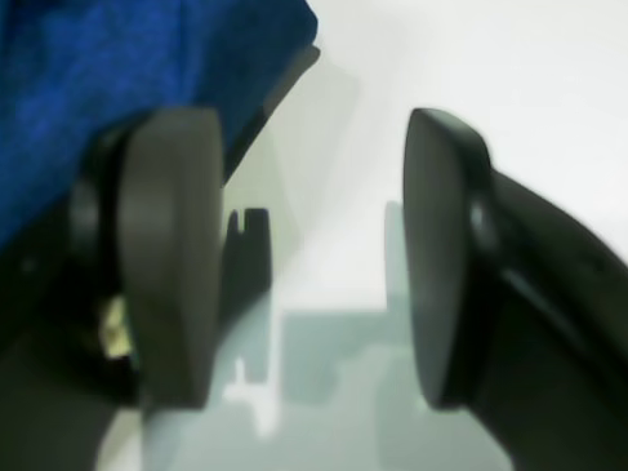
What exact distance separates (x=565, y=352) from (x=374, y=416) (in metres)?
0.11

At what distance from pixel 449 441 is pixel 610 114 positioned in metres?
0.09

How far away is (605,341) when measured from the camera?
2.62 inches

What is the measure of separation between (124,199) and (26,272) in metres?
0.01

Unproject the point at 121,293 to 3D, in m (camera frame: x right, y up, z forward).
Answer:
(-0.023, -0.007, 0.087)

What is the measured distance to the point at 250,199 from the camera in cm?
18.9

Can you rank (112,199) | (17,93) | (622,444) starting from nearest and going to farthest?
1. (622,444)
2. (112,199)
3. (17,93)

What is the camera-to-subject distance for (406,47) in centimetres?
17.7

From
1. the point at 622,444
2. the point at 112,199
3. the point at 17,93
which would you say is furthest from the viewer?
the point at 17,93

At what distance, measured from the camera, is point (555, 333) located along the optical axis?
7.3 centimetres

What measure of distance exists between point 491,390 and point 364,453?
0.301 ft

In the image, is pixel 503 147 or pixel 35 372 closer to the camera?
pixel 35 372

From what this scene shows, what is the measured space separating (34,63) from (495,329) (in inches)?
4.69

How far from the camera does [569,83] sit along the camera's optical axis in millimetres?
165

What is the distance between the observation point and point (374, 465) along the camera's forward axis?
6.95 inches

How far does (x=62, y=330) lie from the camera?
0.08 metres

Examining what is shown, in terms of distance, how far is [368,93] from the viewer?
18.0 centimetres

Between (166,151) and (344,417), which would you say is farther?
(344,417)

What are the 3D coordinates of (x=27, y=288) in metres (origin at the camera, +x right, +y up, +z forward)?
(-0.031, -0.006, 0.079)

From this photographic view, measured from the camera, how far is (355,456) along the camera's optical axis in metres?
0.18

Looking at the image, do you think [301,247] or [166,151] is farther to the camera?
[301,247]

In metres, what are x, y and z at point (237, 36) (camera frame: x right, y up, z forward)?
(-0.016, 0.042, 0.148)

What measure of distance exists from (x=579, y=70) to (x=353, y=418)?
0.10 m
